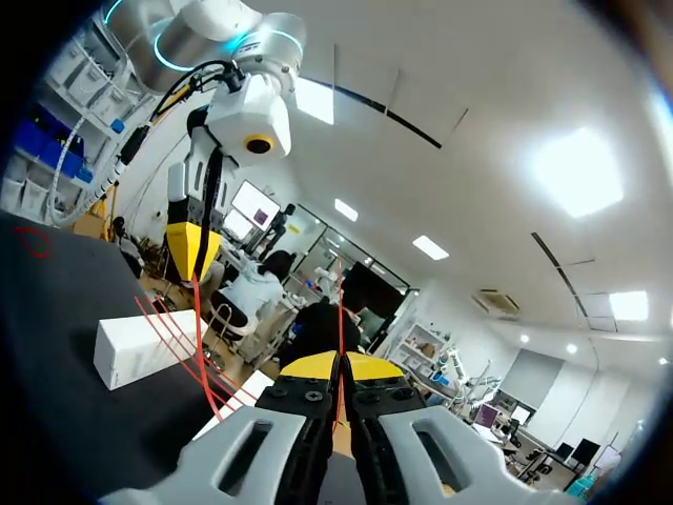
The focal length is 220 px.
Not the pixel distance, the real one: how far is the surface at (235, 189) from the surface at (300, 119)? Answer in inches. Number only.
62.3
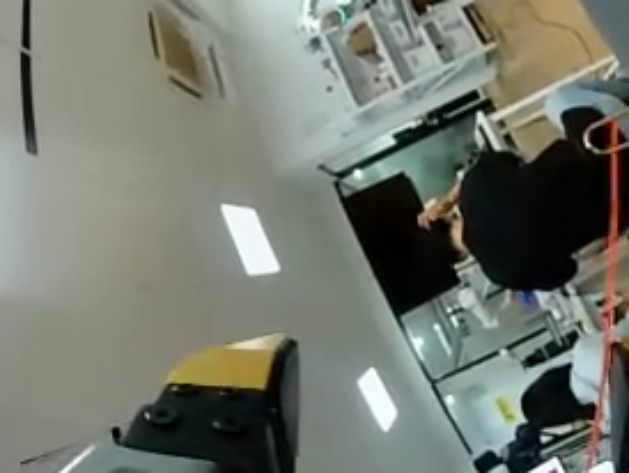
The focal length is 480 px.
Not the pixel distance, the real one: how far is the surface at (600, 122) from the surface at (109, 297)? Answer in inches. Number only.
87.4
